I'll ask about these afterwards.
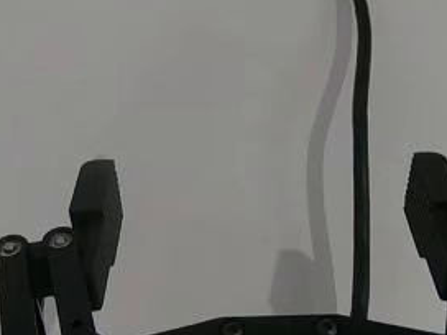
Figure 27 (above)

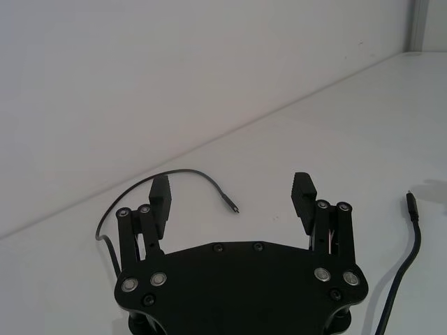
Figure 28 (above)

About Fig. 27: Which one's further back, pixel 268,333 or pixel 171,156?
Pixel 171,156.

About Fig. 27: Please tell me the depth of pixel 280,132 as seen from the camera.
~23.7 cm.

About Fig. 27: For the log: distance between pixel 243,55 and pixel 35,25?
~8.3 cm.

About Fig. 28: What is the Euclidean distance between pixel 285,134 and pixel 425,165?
~22.8 cm.

